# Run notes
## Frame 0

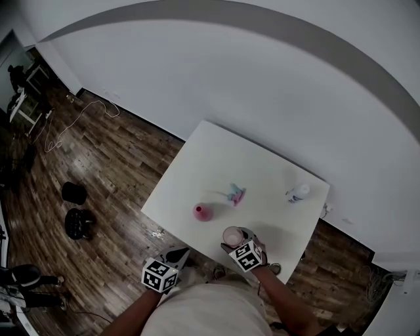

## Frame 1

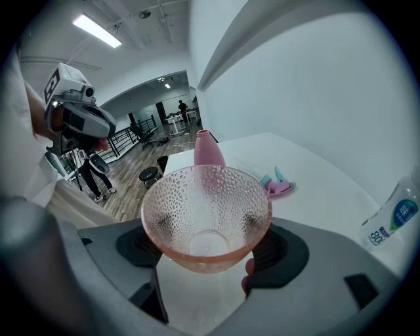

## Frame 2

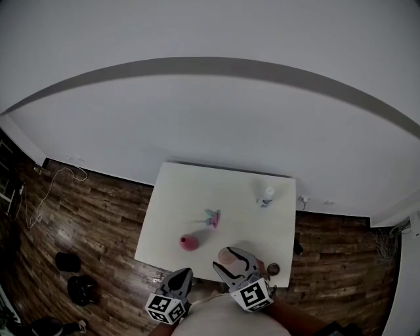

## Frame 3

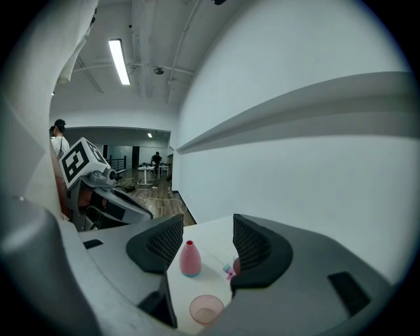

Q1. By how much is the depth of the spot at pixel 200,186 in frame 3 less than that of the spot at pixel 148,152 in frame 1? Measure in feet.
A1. 5.2

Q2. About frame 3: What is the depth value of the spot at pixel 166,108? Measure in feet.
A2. 10.6

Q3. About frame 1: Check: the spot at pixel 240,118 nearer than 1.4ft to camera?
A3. No.

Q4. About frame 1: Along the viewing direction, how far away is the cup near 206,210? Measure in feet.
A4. 0.3

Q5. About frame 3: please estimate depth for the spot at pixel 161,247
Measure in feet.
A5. 0.2

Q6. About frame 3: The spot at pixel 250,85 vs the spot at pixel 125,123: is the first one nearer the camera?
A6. Yes.

